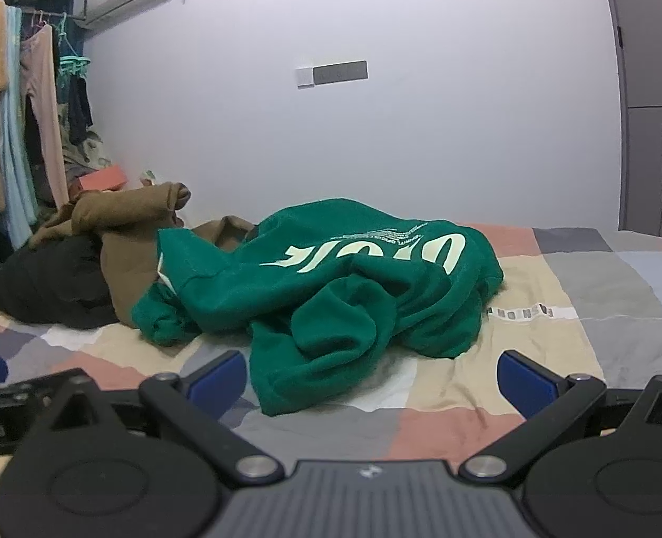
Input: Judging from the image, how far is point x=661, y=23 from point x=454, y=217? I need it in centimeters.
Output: 138.6 cm.
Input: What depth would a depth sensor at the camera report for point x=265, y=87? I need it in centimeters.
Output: 187.1 cm.
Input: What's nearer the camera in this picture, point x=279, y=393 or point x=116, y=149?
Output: Point x=279, y=393.
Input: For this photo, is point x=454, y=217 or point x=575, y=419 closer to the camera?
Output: Point x=575, y=419.
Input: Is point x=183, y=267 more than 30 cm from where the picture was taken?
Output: Yes.
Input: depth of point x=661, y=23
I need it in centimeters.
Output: 92.3 cm.
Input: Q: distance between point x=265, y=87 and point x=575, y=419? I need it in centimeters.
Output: 208.2 cm.
